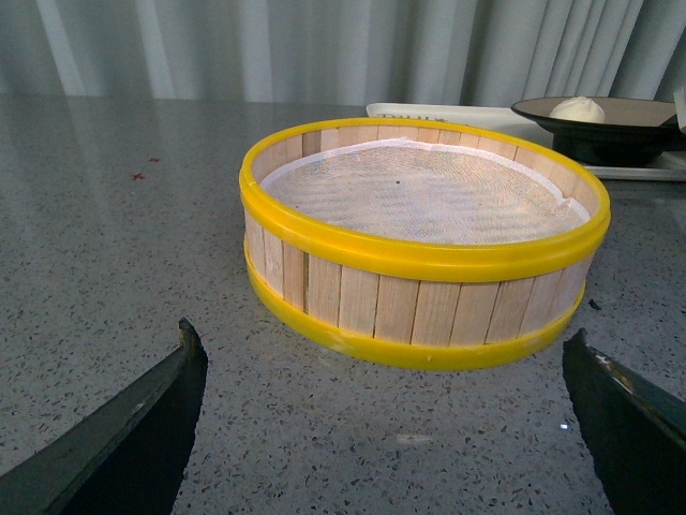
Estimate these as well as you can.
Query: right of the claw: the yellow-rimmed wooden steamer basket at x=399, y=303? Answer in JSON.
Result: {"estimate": true}
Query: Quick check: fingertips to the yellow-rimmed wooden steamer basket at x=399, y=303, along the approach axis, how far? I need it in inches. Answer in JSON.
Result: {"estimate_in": 3.0}
